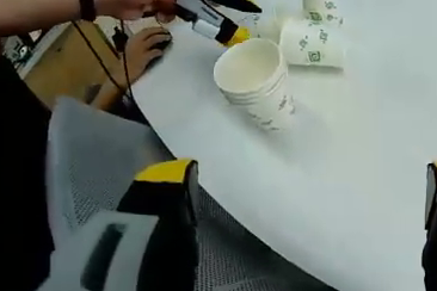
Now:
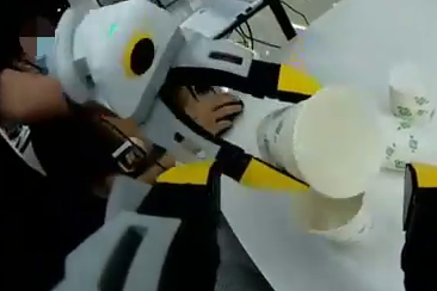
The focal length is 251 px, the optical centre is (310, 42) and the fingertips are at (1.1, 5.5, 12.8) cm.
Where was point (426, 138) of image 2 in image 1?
[336, 34]
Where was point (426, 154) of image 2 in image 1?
[336, 45]
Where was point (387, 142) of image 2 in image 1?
[300, 35]
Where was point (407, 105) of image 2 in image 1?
[318, 10]
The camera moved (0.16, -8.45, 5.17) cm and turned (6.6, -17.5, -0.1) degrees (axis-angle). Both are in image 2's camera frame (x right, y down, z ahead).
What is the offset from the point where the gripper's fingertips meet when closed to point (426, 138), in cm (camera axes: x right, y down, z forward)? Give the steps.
Match in image 1: (336, 34)
Lens distortion: too large to triangulate
Estimated depth ≈ 24.5 cm
Right of the camera ≈ 13.0 cm
Down from the camera ≈ 10.8 cm
Offset = (right, down, depth) − fingertips = (13.0, 10.8, 24.5) − (1.1, 5.5, 12.8) = (11.9, 5.3, 11.7) cm
Is that point where the fingertips would close? no
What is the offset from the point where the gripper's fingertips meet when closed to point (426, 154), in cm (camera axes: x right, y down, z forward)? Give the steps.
Match in image 1: (336, 45)
Lens distortion: too large to triangulate
Estimated depth ≈ 23.7 cm
Right of the camera ≈ 12.9 cm
Down from the camera ≈ 12.4 cm
Offset = (right, down, depth) − fingertips = (12.9, 12.4, 23.7) − (1.1, 5.5, 12.8) = (11.8, 6.9, 10.9) cm
Is that point where the fingertips would close? no
